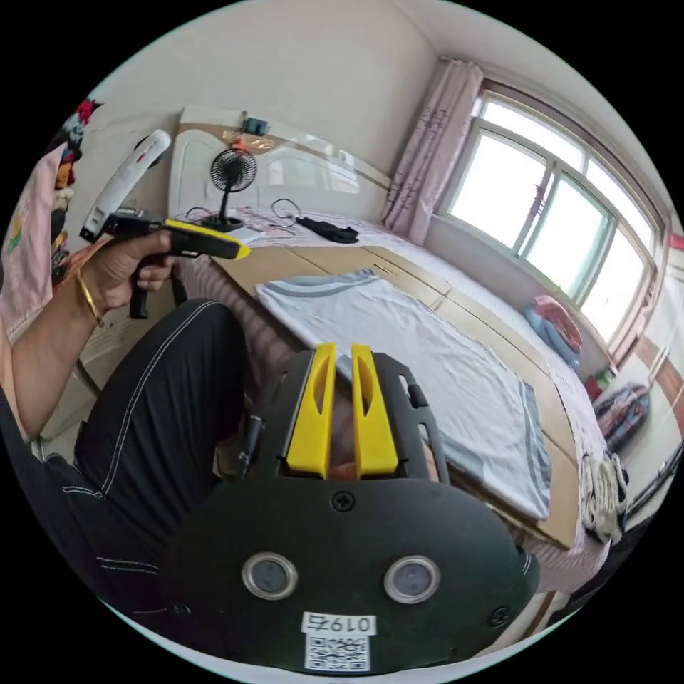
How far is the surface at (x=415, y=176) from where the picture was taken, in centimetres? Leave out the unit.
239.6
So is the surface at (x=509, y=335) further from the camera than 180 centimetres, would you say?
No.
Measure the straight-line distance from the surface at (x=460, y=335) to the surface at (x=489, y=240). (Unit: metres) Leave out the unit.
3.194
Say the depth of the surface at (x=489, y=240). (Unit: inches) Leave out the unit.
100.1
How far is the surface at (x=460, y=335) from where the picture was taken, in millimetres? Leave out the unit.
781
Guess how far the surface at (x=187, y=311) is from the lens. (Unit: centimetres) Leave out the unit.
45.6
